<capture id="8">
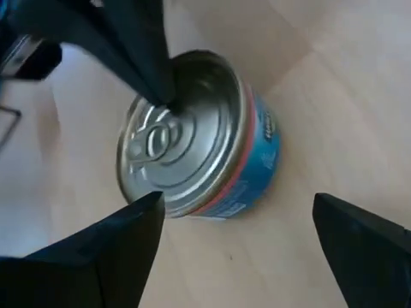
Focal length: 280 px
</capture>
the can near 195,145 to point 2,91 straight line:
46.1 centimeters
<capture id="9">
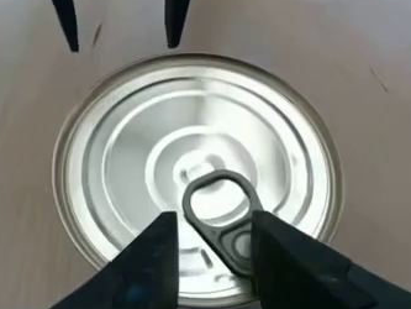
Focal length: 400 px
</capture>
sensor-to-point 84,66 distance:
21.4 centimeters
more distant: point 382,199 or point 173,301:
point 382,199
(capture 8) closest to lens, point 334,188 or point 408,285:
point 408,285
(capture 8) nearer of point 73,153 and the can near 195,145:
the can near 195,145
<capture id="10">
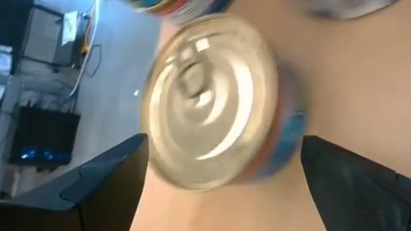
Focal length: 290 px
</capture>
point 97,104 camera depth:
227.2 centimeters
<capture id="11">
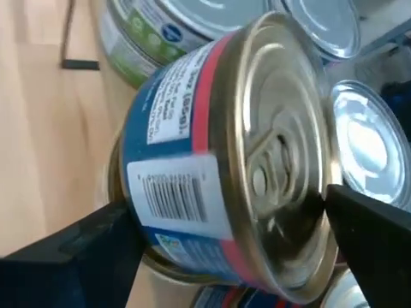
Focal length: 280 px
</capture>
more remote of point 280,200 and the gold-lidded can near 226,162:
point 280,200
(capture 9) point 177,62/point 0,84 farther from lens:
point 0,84
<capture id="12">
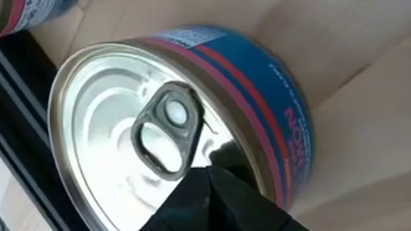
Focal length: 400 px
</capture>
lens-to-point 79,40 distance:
18.2 centimeters
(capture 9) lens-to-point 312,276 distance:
7.0 centimeters
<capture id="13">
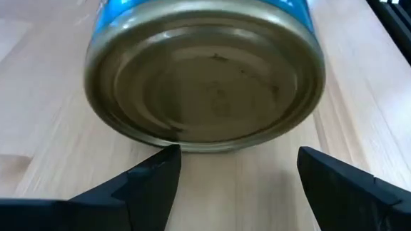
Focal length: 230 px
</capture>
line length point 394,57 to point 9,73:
26.1 centimeters
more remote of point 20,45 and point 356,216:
point 20,45
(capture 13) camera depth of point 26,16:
16.2 centimeters
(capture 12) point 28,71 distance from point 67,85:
8.4 centimeters
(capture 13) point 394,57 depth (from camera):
17.6 centimeters
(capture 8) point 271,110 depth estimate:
15.6 centimeters
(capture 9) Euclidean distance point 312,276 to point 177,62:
9.3 centimeters
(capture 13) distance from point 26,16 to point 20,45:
3.4 centimeters
